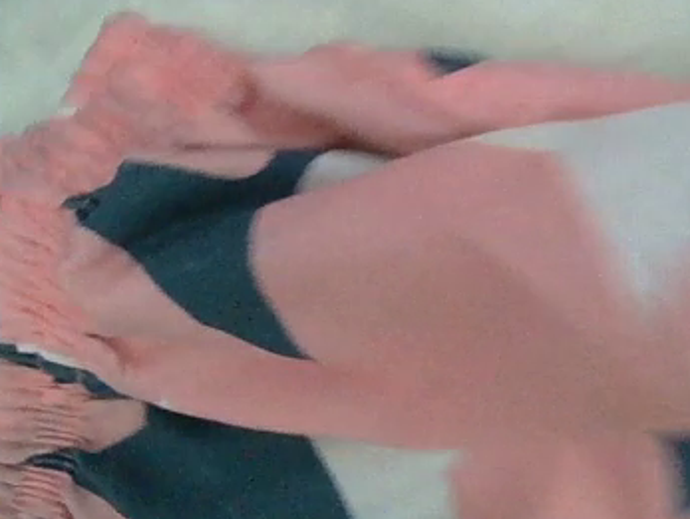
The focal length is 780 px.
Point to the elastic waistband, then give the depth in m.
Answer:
[4, 315], 0.151 m

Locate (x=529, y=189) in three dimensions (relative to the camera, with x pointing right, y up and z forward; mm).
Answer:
(32, 12, 134)

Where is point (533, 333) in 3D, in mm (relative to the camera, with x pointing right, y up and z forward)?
(33, -13, 137)

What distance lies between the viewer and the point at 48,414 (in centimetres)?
15.5

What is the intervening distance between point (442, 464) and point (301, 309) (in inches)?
1.61

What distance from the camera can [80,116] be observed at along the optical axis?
0.152 meters

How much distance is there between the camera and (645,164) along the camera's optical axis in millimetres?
134

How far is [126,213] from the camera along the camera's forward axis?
14.7 cm

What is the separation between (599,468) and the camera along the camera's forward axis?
147 millimetres

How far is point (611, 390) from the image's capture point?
140mm

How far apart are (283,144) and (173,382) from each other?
0.050 m

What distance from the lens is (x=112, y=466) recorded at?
0.513 feet

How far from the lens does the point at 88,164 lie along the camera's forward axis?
0.494ft

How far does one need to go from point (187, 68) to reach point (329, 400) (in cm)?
6.9
